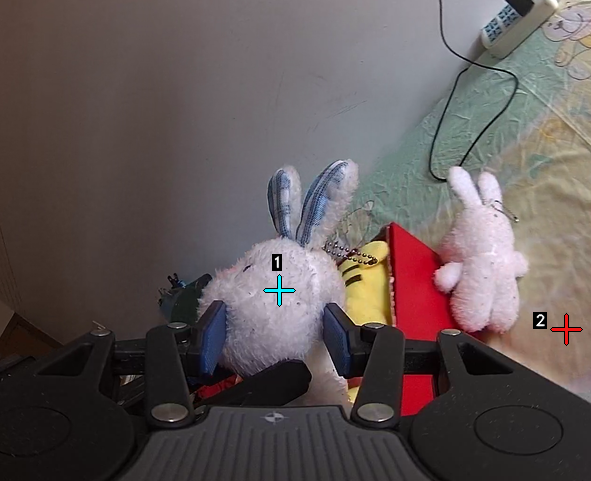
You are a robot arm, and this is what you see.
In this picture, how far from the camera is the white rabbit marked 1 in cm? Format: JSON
{"value_cm": 14.2}
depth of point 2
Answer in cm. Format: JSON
{"value_cm": 21.9}
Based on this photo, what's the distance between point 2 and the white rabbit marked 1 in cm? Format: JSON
{"value_cm": 25.0}
